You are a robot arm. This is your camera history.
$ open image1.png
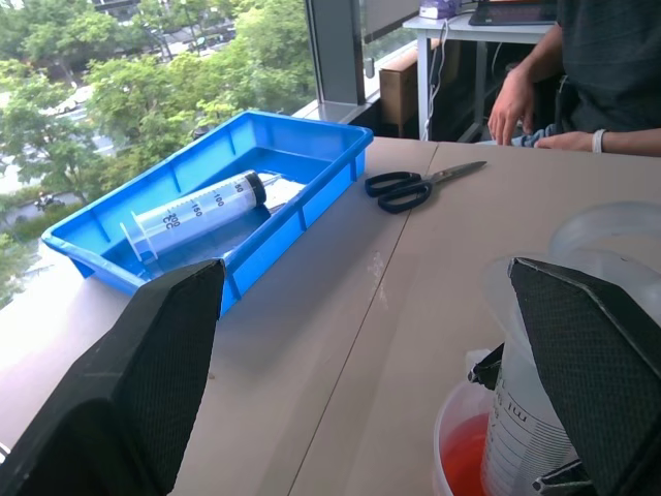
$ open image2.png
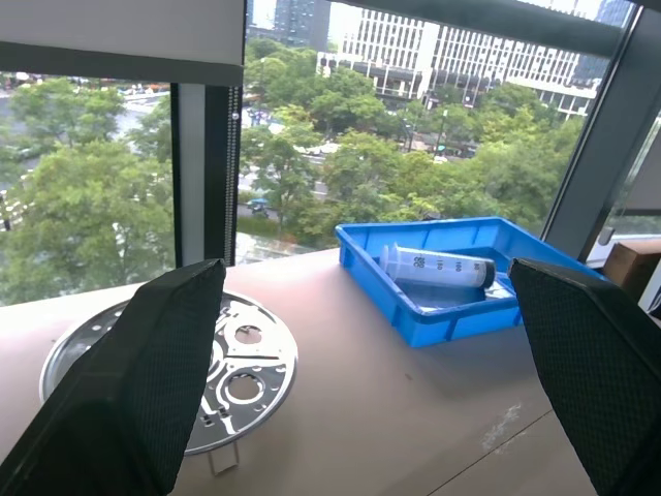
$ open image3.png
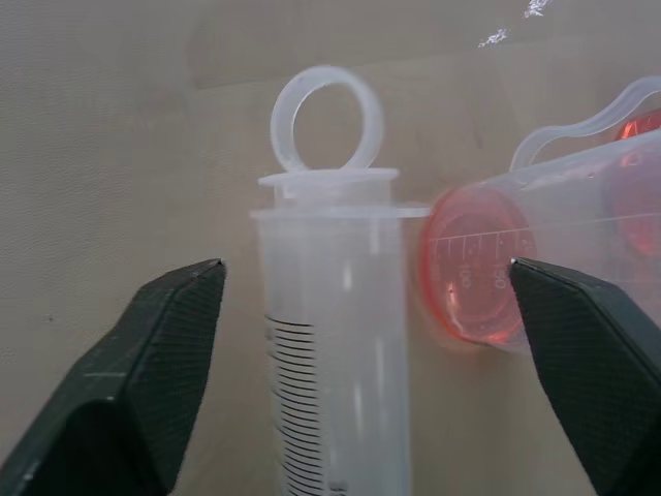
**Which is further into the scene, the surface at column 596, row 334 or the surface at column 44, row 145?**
the surface at column 44, row 145

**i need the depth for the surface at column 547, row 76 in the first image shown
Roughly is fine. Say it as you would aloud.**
eight hundred thirty-three millimetres

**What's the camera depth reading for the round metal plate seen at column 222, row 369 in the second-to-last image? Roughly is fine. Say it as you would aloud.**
three hundred forty-five millimetres

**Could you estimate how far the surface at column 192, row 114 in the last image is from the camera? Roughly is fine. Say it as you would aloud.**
one hundred twenty-two millimetres

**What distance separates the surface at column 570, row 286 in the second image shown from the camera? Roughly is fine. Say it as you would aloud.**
seventy-eight millimetres

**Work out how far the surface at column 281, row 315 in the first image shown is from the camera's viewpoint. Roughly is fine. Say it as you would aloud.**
three hundred eighty-five millimetres

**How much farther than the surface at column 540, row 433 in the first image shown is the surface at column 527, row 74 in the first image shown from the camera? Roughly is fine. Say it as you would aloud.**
six hundred sixty-six millimetres

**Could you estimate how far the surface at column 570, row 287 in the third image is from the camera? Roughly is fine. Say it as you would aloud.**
seventy-six millimetres

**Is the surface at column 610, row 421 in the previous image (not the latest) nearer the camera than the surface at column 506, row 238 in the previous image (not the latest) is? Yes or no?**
yes

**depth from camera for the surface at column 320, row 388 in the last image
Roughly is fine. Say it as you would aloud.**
ninety-nine millimetres

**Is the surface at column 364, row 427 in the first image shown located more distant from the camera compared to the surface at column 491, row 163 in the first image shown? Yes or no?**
no

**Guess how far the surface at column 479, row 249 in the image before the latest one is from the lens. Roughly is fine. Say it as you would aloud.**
seven hundred fifty-two millimetres

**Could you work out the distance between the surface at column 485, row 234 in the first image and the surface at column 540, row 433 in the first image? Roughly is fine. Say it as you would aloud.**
three hundred fourteen millimetres

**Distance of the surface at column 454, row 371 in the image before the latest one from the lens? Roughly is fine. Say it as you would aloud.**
four hundred fifty-five millimetres

